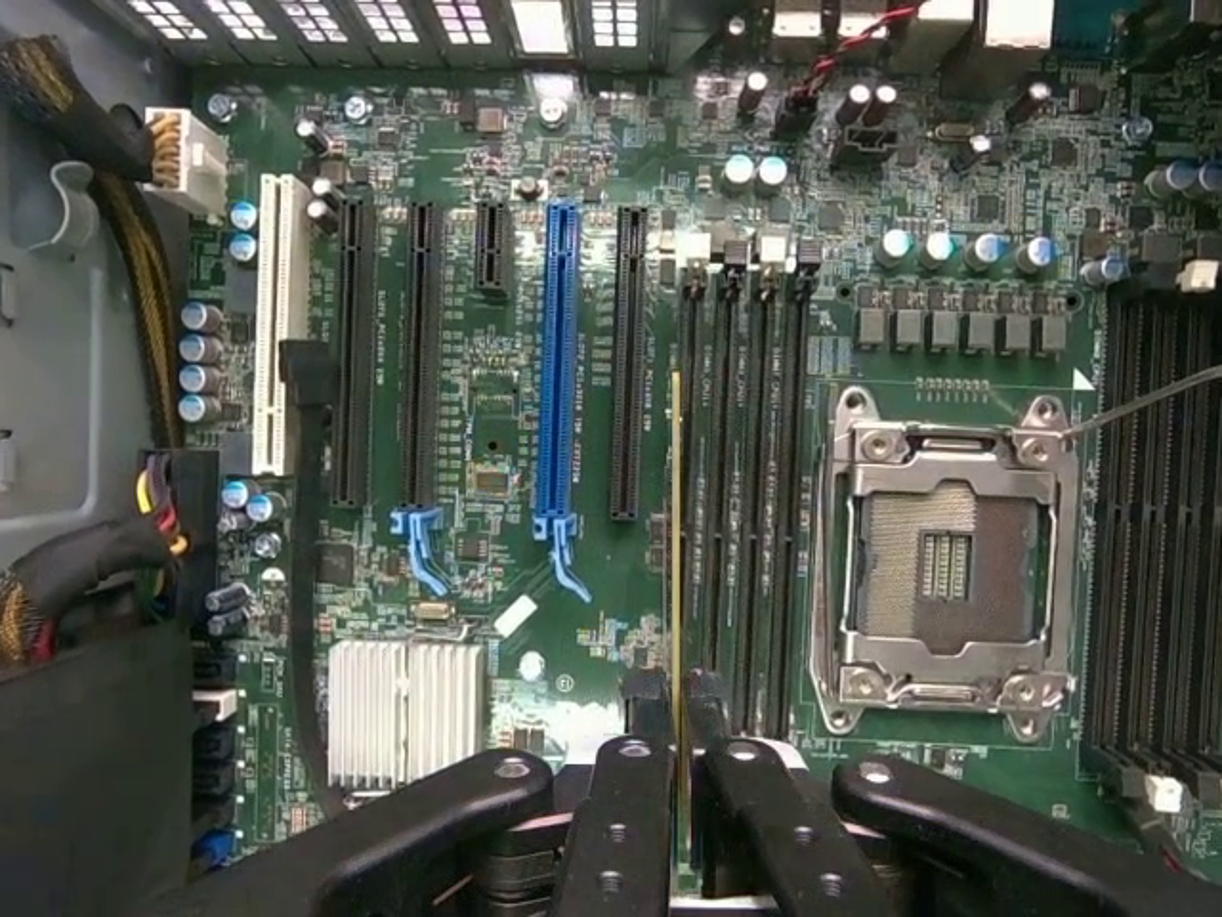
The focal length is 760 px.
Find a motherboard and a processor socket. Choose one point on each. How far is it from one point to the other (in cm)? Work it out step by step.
Motherboard: pixel (707, 390), depth: about 22.3 cm
Processor socket: pixel (948, 524), depth: about 22.1 cm
Difference across the image: about 8.1 cm
Depth difference = 22.3 - 22.1 = 0.2 cm
Total distance = sqrt(difference across the image^2 + depth difference^2) = sqrt(8.1^2 + 0.2^2) = 8.1 cm
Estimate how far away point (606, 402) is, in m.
0.226
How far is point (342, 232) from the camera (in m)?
0.219
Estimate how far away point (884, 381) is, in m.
0.223
